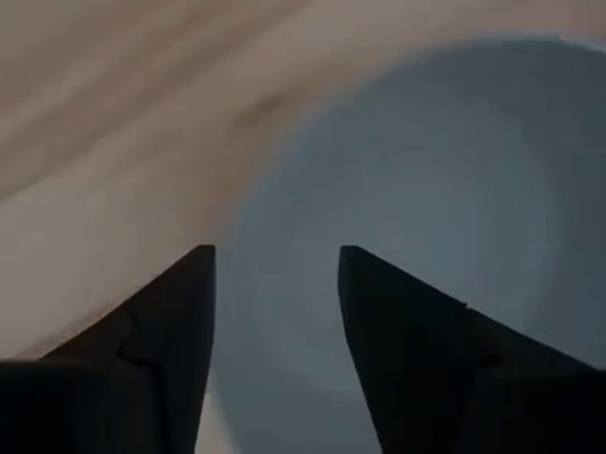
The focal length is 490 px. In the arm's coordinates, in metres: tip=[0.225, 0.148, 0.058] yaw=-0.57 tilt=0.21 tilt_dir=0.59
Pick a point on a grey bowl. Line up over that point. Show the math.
Grey bowl: pixel (510, 167)
Where the gripper would land: (247, 206)
Gap right in the image: about 0.101 m
Gap up in the image: about 0.015 m
Image right, in the arm's axes = (cos(yaw), sin(yaw)) = (cos(-0.57), sin(-0.57)) = (0.842, -0.540)
Image up, in the arm's axes = (-sin(yaw), cos(yaw)) = (0.540, 0.842)
Move = gap right * image right + gap up * image up = 0.101 * (0.842, -0.540) + 0.015 * (0.540, 0.842) = (0.093, -0.042) m
Goal = tip + move = (0.225, 0.148) + (0.093, -0.042) = (0.318, 0.106) m
Distance to move = sqrt(0.093^2 + (-0.042)^2) = 0.102 m
Lined up before the move (within 0.02 m)? 0.102 >= 0.02, so no
